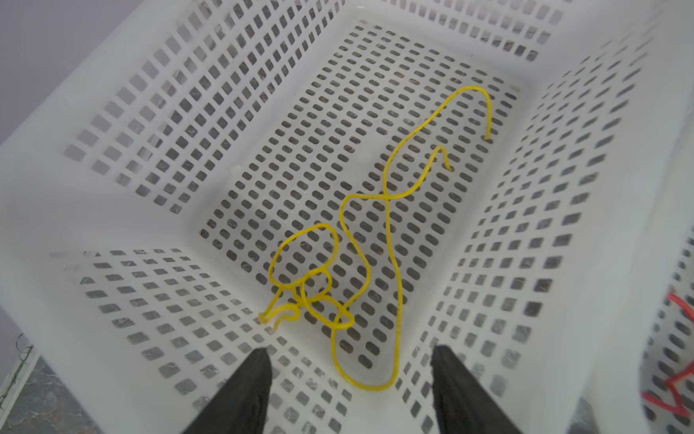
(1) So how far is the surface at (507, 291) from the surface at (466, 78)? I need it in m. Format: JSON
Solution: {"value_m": 0.194}
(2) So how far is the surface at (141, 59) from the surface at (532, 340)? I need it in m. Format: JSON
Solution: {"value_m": 0.244}
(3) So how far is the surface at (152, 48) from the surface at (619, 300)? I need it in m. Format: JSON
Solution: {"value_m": 0.260}
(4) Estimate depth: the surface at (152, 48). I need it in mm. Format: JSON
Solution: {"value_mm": 162}
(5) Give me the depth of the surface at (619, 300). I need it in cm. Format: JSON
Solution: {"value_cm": 9.4}
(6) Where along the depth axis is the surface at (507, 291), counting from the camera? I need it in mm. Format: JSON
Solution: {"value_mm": 124}
